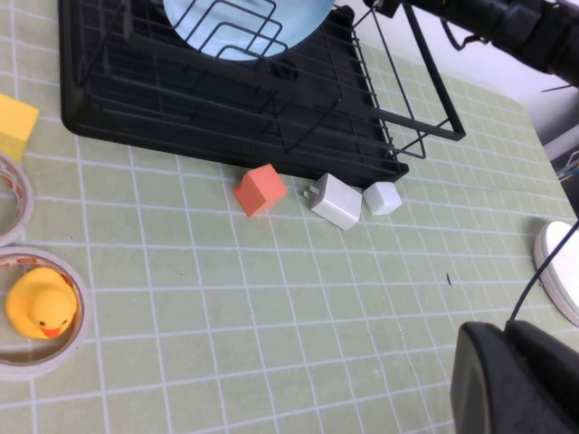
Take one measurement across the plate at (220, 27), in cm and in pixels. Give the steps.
Actual span ≈ 15.5 cm
Edge pixels: (175, 30), (314, 30)
Apparent span = 314 − 175 = 139 px
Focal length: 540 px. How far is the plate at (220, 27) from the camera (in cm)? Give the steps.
Distance = focal length × actual span / apparent span = 540 × 15.5 / 139 = 60.2 cm
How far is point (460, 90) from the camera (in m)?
1.018
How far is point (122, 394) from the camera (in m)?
0.412
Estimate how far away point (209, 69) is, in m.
0.453
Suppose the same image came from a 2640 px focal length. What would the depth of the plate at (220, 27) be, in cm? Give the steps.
Distance = focal length × actual span / apparent span = 2640 × 15.5 / 139 = 294.4 cm
